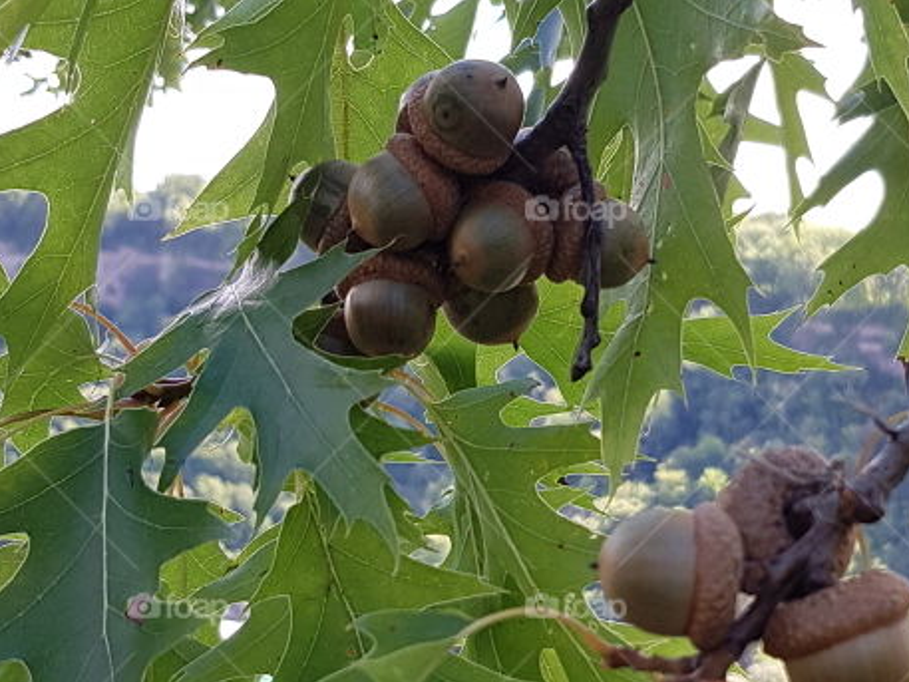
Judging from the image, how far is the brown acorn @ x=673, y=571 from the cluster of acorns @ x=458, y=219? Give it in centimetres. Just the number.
12.1
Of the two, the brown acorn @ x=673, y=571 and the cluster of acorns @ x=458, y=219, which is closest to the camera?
brown acorn
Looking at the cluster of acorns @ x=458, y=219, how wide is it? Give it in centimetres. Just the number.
5.4
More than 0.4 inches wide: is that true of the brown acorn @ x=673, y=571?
Yep.
